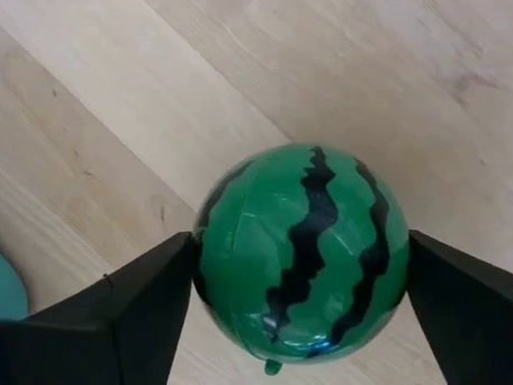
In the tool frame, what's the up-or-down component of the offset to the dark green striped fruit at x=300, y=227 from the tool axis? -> Offset is 0.8 inches up.
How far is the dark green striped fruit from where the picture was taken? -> The camera is 3.1 inches from the dark green striped fruit.
